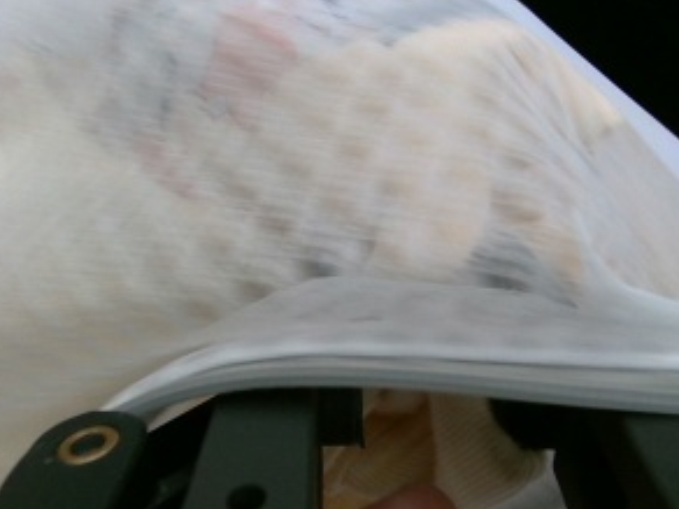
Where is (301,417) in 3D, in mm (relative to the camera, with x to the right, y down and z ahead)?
(-5, 20, 62)

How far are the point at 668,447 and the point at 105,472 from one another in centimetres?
6.1

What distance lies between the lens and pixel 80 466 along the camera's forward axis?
0.185ft

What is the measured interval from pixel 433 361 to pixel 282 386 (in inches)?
0.81

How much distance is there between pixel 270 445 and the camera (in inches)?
2.28

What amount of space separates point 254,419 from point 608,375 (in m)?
0.045

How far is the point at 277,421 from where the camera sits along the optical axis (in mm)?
62

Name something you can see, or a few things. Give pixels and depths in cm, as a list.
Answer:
- hem (477,361): 6.6 cm

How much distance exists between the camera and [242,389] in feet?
0.220

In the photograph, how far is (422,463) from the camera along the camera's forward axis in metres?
0.090

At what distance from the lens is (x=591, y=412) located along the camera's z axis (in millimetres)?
63

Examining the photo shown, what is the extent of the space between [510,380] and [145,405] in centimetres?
4.8

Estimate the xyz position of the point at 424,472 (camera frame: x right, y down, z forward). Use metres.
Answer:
(0.016, 0.040, 0.091)

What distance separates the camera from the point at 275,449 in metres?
0.058

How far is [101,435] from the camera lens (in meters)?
0.062
